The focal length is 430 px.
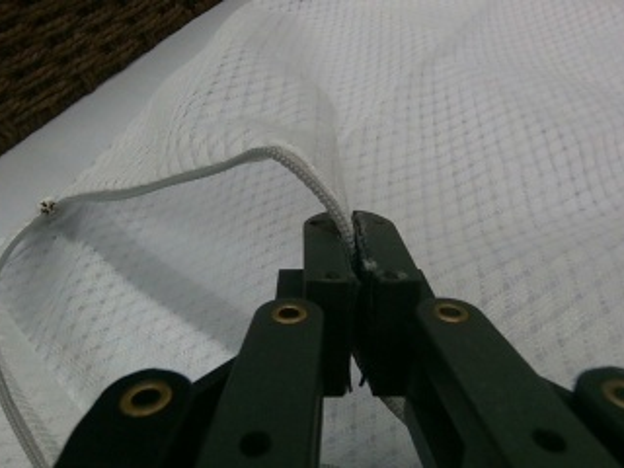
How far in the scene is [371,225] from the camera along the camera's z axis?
10.1cm

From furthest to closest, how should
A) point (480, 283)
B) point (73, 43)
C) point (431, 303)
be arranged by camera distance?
1. point (73, 43)
2. point (480, 283)
3. point (431, 303)

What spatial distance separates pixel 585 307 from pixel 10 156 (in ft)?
0.93

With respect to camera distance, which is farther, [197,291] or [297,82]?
[297,82]

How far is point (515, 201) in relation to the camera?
6.76 inches

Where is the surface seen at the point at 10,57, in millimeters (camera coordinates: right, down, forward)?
(-157, -92, 223)

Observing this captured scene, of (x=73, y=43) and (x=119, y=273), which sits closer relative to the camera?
(x=119, y=273)

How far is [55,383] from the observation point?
14.8 centimetres

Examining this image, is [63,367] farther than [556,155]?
No

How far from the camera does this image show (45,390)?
0.480 feet

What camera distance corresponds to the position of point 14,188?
218 mm

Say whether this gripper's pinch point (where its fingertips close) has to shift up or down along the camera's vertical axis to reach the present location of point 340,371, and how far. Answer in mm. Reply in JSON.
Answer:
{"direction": "down", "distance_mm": 19}

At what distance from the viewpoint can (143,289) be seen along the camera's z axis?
166 mm

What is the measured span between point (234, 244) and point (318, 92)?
0.11 metres

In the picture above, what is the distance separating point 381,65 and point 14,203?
0.678ft

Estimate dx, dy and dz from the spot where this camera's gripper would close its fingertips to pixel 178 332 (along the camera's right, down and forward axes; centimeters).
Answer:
(-5.9, 2.9, 3.9)

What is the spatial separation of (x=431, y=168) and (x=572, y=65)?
4.47 inches

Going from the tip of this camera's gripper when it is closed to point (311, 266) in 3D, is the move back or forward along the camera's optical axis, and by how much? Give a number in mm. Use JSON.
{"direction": "back", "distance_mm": 29}

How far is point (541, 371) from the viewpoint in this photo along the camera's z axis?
129 mm

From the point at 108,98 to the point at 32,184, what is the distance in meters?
0.07

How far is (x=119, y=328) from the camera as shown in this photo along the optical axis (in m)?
0.16

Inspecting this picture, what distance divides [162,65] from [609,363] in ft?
0.93

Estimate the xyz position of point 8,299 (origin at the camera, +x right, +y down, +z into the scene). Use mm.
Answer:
(-123, 26, 173)

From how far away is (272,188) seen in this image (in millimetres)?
189

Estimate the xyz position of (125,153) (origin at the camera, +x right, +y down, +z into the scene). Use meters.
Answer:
(-0.097, -0.042, 0.222)

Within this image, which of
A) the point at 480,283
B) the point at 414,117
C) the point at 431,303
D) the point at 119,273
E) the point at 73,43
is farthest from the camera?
the point at 73,43

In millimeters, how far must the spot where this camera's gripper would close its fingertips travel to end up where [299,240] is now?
62
